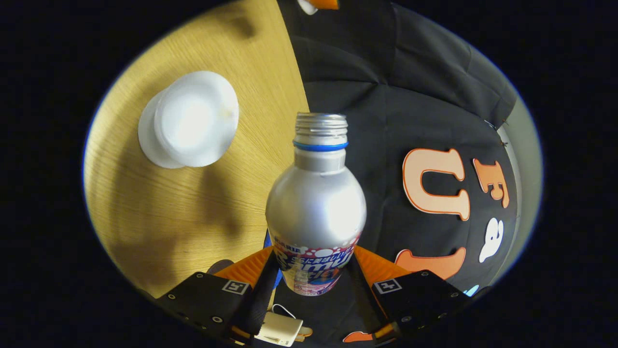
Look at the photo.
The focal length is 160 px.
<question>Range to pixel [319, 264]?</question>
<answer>Roughly 3.3 in.</answer>
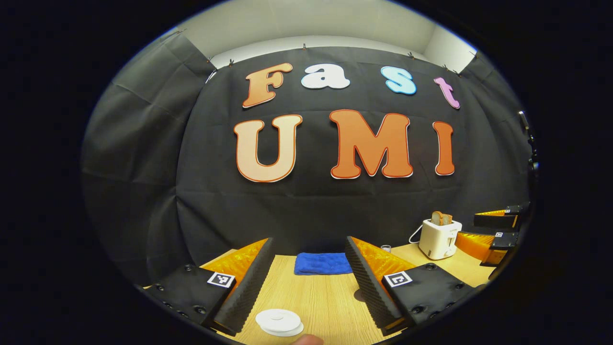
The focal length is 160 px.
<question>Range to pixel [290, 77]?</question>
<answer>Roughly 25.3 in.</answer>
